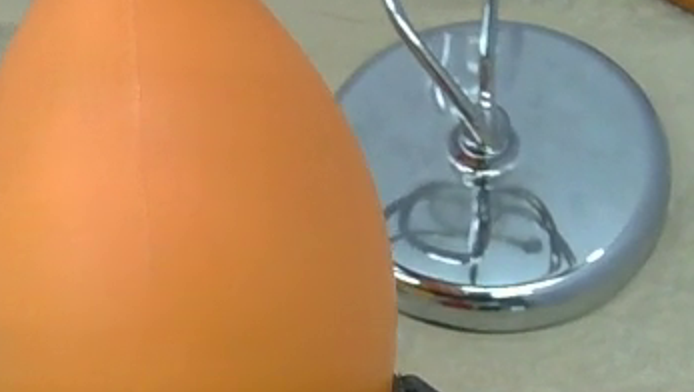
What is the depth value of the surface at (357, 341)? about 114 mm
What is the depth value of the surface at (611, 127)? about 374 mm
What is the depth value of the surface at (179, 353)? about 99 mm
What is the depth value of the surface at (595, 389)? about 342 mm
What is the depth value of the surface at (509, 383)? about 346 mm
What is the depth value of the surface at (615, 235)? about 351 mm
